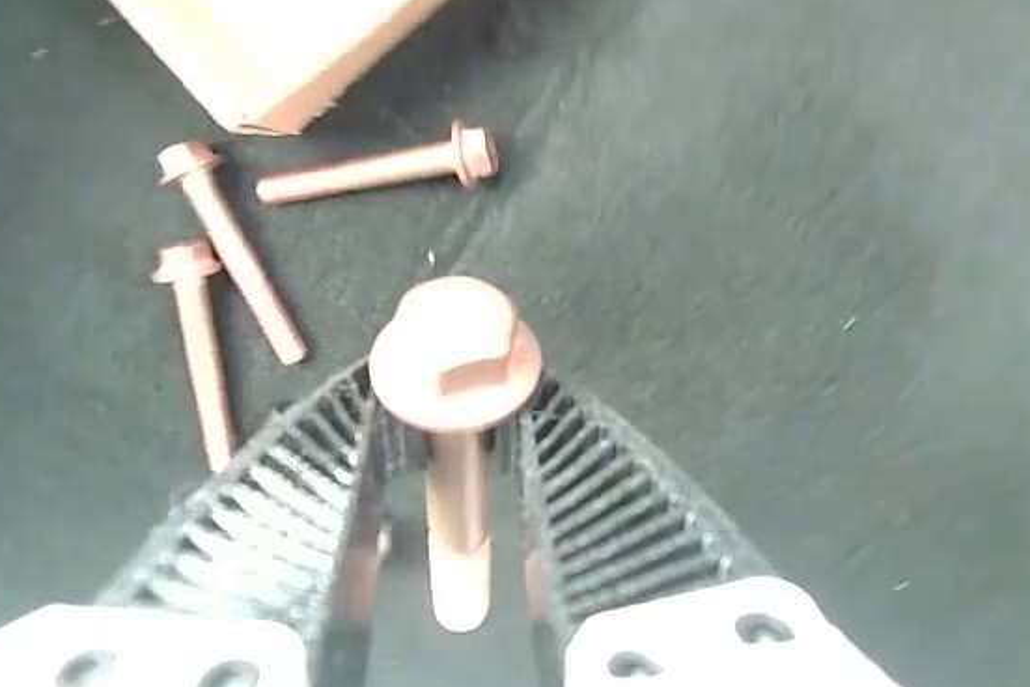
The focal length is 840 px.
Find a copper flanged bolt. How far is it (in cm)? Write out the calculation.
Location: (187, 266)
Opposite edges: (176, 243), (230, 418)
Size in the image = √((230 − 176)² + (418 − 243)²) = 183 px
Actual size ≈ 5.8 cm
Distance from the camera = focal length × actual size ÷ size in the image = 840 × 5.8 ÷ 183 = 26.6 cm
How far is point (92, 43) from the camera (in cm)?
27.1
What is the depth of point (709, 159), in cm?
25.4
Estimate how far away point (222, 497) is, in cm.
9.5
